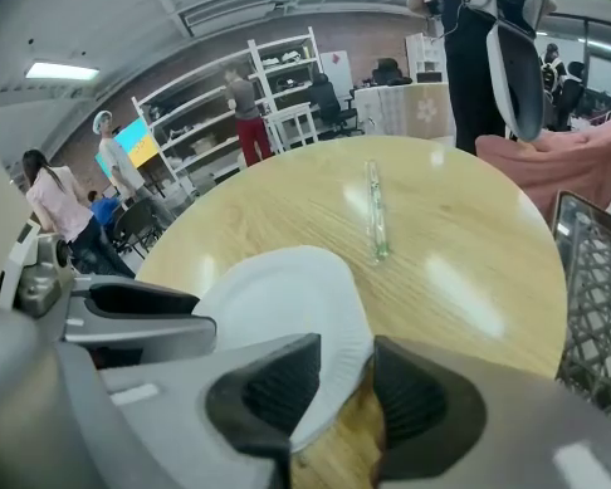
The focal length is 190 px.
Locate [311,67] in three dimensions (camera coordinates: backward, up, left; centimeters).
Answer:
(-260.4, 312.1, 6.2)

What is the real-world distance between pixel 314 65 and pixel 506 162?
352.6 centimetres

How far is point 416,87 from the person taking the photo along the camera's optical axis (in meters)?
0.928

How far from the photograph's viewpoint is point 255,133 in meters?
2.256

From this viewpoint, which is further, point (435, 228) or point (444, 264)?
point (435, 228)

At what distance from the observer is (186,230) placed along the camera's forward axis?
0.337m

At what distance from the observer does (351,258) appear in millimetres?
163

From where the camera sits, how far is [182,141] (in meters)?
2.776

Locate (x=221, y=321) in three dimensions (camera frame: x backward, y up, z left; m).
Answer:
(-0.146, -0.061, 0.069)

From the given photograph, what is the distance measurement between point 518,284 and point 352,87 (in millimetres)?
3965

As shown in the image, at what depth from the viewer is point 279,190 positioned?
0.312m

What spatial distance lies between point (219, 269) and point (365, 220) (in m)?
0.176

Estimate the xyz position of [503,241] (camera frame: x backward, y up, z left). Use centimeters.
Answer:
(-10.8, 0.1, -17.0)

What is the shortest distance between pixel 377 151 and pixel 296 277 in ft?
0.979

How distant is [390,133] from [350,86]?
100.98 inches

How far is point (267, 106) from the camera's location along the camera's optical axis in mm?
2652

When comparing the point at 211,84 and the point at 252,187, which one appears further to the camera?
the point at 211,84

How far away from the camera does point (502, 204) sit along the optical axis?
13.2cm

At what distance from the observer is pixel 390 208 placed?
191 mm

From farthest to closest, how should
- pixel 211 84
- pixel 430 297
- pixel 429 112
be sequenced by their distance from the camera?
pixel 211 84
pixel 429 112
pixel 430 297

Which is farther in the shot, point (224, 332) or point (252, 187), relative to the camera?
point (252, 187)

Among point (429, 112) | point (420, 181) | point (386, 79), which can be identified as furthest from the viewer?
point (386, 79)

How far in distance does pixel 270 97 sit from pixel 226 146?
114.2 centimetres
